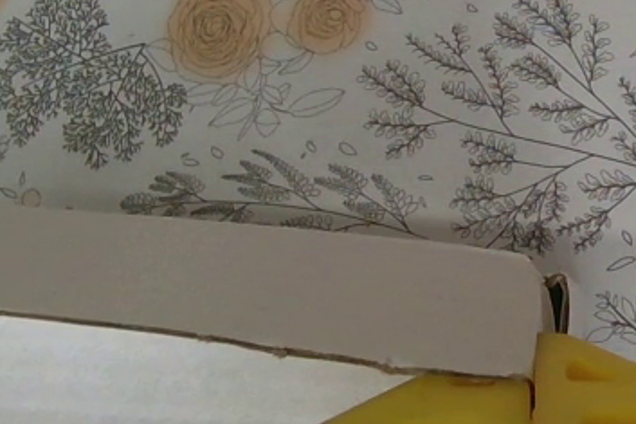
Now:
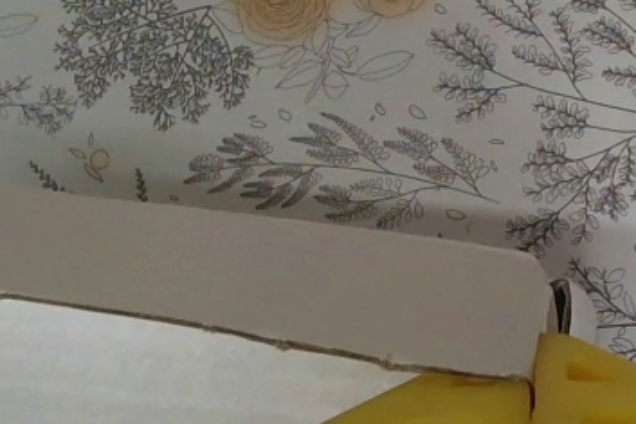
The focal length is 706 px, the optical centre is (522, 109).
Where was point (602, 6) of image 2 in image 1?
[530, 42]
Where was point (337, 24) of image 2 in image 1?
[270, 61]
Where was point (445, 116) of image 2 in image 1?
[375, 152]
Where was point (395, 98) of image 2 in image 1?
[326, 135]
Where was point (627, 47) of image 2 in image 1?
[554, 83]
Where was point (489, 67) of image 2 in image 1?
[418, 103]
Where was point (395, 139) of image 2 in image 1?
[326, 176]
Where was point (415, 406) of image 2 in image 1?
on the gripper
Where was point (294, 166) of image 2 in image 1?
[226, 204]
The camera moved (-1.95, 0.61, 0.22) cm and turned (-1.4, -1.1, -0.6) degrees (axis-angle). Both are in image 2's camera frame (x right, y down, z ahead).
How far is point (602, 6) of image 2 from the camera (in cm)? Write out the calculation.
In image 1: (530, 42)
Lens distortion: small
With the camera's turn undone = (530, 42) rotated by (1.4, 1.1, 0.6) degrees = (544, 25)
Parallax in x = 544 − 602 = -58 px
Pixels from centre = 544 − 522 = 22 px
Depth = (focal length × move right − pixels from centre × move ahead) / parallax = (706 × (-1.95) − 22 × 0.22) / (-58) = (-1376.7 − 4.84) / (-58) = -1381.54 / (-58) = 23.8 cm
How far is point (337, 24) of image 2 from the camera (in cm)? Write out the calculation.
In image 1: (270, 61)
Lens distortion: small
With the camera's turn undone = (270, 61) rotated by (1.4, 1.1, 0.6) degrees = (285, 41)
Parallax in x = 285 − 337 = -52 px
Pixels from centre = 285 − 522 = -237 px
Depth = (focal length × move right − pixels from centre × move ahead) / parallax = (706 × (-1.95) − (-237) × 0.22) / (-52) = (-1376.7 − (-52.14)) / (-52) = -1324.56 / (-52) = 25.5 cm
